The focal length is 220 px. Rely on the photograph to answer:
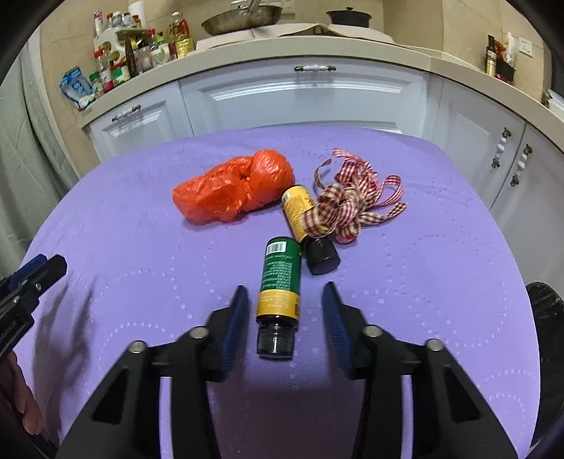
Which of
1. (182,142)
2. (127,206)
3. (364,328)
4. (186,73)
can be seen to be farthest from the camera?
(186,73)

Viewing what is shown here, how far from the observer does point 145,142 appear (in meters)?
0.566

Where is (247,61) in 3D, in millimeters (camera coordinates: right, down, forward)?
(-104, -486, 443)

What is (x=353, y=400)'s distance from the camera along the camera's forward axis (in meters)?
0.086

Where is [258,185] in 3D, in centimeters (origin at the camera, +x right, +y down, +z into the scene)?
(-2.1, -4.1, 16.6)

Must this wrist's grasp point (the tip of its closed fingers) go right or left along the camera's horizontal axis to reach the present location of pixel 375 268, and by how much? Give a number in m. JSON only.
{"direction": "right", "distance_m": 0.061}

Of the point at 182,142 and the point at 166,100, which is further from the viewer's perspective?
the point at 166,100

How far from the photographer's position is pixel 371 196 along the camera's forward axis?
0.529 ft

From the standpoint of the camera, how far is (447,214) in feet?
0.535

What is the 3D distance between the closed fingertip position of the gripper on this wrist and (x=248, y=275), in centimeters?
3.2

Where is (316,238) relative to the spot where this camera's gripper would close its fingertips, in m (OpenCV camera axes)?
(0.019, -0.036, 0.008)

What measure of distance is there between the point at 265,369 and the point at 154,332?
0.081m

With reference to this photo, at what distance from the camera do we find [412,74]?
462mm

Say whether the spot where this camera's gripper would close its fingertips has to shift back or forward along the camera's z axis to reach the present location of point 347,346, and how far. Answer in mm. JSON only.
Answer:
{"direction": "back", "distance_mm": 56}

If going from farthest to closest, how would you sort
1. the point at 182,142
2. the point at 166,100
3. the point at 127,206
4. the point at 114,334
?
the point at 166,100
the point at 182,142
the point at 127,206
the point at 114,334

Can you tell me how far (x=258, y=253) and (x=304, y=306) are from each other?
52 mm

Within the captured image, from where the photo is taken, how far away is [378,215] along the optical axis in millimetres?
154

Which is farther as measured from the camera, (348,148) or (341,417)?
(348,148)

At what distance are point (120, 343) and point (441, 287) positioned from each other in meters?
0.236

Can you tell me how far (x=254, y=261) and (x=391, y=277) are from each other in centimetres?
9.6

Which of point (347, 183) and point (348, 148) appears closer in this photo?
point (347, 183)

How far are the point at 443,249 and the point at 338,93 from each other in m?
0.599

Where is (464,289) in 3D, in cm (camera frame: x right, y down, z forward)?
(13.2, 3.8, 11.5)

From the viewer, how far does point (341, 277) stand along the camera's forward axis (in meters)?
0.137

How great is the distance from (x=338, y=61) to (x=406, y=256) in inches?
24.08

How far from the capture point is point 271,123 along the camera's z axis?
599 mm

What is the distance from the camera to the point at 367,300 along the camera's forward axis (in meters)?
0.124
